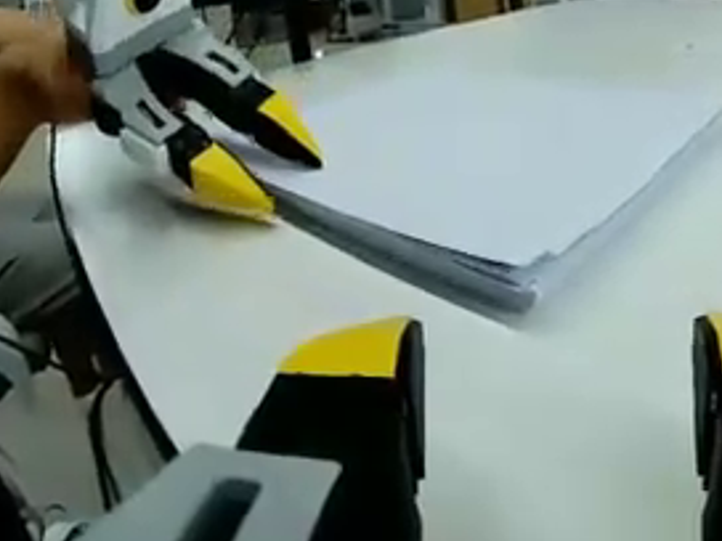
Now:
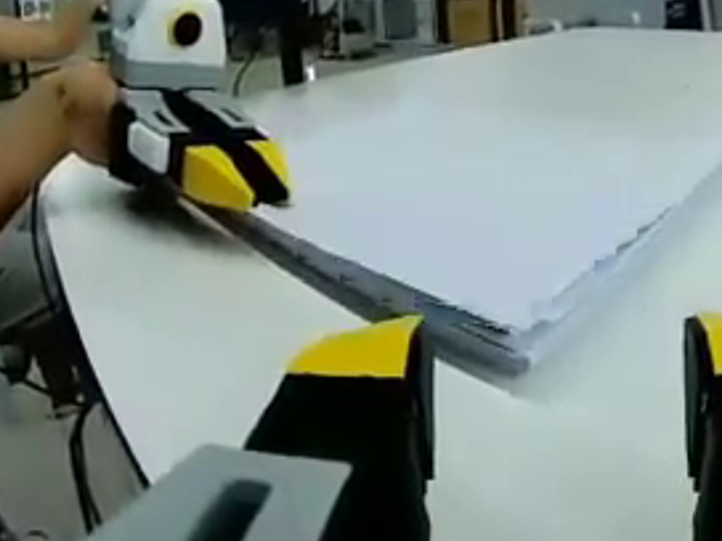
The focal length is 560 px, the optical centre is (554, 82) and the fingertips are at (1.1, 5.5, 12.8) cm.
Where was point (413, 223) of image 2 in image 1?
[420, 177]
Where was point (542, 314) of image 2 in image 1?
[546, 250]
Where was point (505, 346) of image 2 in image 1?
[508, 280]
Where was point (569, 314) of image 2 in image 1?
[573, 248]
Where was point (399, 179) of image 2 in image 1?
[407, 139]
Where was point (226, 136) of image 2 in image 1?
[231, 101]
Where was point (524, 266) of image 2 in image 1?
[527, 210]
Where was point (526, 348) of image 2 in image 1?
[531, 282]
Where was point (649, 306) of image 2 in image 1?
[651, 247]
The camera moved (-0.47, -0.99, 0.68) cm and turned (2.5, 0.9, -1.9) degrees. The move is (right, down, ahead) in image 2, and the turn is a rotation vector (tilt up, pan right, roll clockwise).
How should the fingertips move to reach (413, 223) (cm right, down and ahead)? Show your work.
In image 1: (420, 177)
Lens distortion: too large to triangulate
Depth by eye ≈ 26.0 cm
Right of the camera ≈ -6.9 cm
Down from the camera ≈ 6.9 cm
From the fingertips = (right, down, depth) − fingertips = (-6.9, 6.9, 26.0) − (1.1, 5.5, 12.8) = (-8.0, 1.4, 13.2) cm
Between the fingers? no
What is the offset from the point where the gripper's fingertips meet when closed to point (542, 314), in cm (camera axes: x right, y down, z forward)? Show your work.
In image 1: (546, 250)
Lens distortion: too large to triangulate
Depth by eye ≈ 18.0 cm
Right of the camera ≈ -0.4 cm
Down from the camera ≈ 8.0 cm
From the fingertips = (right, down, depth) − fingertips = (-0.4, 8.0, 18.0) − (1.1, 5.5, 12.8) = (-1.5, 2.5, 5.2) cm
Between the fingers? no
